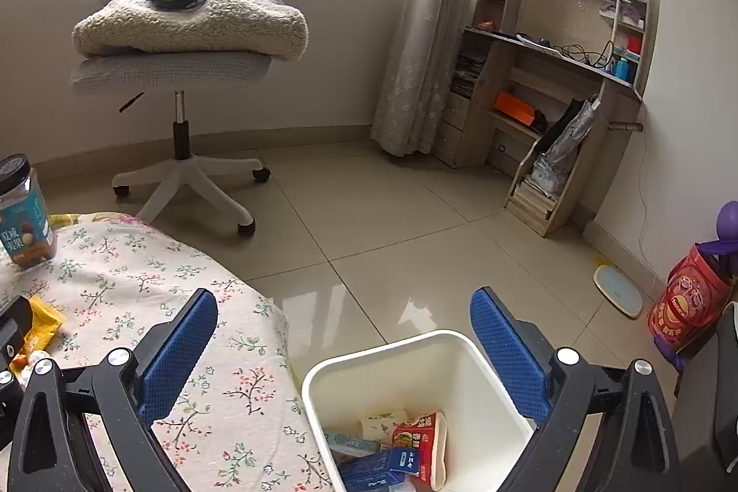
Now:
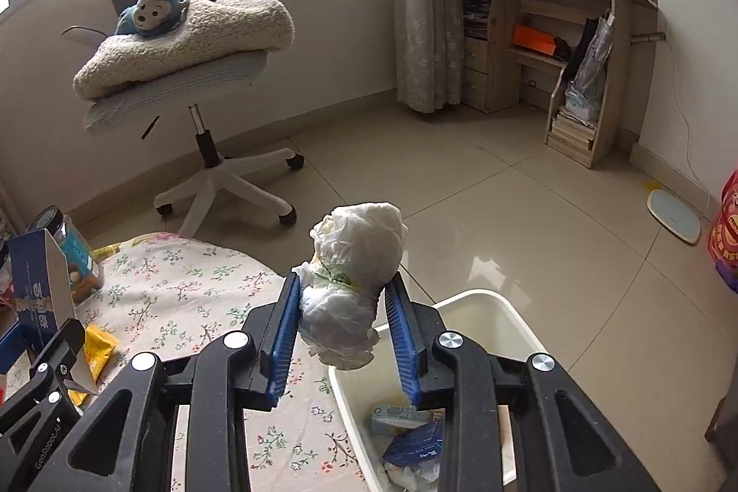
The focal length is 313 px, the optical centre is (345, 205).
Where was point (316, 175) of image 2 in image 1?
[279, 193]
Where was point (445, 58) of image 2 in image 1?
[426, 107]
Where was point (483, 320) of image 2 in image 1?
[447, 360]
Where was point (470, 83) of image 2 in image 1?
[443, 136]
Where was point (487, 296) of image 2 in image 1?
[456, 338]
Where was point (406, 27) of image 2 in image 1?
[399, 69]
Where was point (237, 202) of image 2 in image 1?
[196, 201]
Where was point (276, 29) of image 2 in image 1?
[292, 39]
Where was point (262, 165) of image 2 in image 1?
[229, 170]
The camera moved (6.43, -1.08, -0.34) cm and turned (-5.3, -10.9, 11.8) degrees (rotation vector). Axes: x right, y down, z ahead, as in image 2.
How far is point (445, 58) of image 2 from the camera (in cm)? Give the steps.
Same point in image 1: (426, 107)
Lens distortion: too large to triangulate
Depth by eye ≈ 122.2 cm
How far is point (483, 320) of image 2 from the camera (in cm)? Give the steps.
Same point in image 1: (447, 360)
Lens distortion: too large to triangulate
Depth by eye ≈ 34.7 cm
